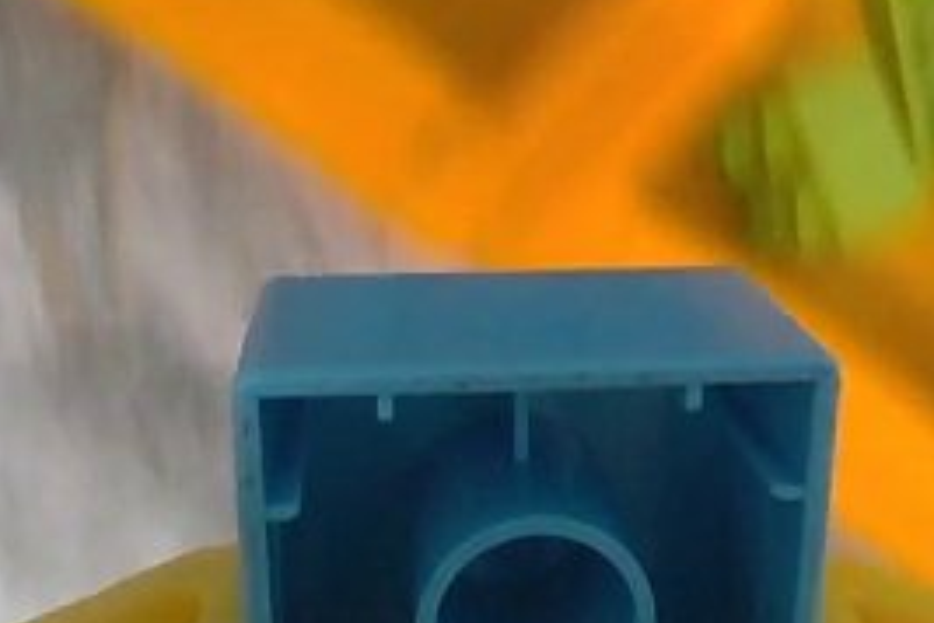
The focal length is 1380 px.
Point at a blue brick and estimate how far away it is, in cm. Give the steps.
Location: (533, 509)
Edge pixels: (246, 616), (820, 616)
Apparent span = 820 − 246 = 574 px
Real span ≈ 3.0 cm
Distance from the camera = focal length × real span ÷ apparent span = 1380 × 3.0 ÷ 574 = 7.2 cm
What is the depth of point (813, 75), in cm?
24.5
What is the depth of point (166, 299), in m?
0.239
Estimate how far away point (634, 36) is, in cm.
19.5
